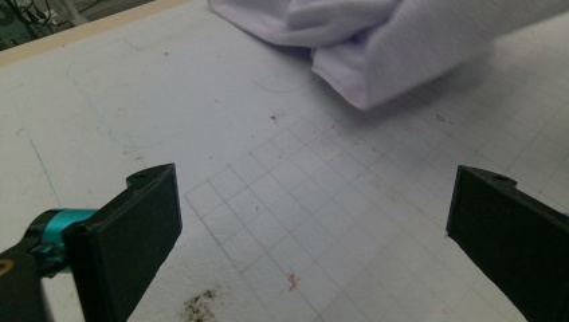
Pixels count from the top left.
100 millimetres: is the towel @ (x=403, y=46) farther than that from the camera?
Yes.
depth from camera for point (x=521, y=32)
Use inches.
13.3 inches.
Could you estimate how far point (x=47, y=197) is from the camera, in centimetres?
20.8 centimetres.
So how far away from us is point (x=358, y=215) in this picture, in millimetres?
199 millimetres.
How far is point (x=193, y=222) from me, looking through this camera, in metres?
0.197 metres.
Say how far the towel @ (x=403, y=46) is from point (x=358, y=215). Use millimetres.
123 millimetres.
